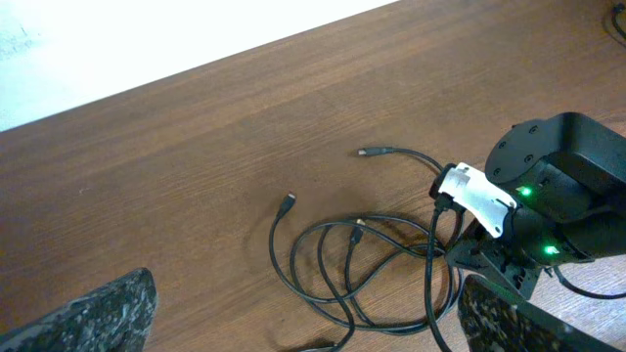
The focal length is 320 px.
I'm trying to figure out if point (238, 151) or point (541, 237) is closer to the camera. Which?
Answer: Point (541, 237) is in front.
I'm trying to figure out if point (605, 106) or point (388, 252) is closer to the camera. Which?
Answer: Point (388, 252) is in front.
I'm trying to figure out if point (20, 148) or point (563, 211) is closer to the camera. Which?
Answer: Point (563, 211) is in front.
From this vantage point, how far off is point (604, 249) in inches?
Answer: Close to 9.0 in.
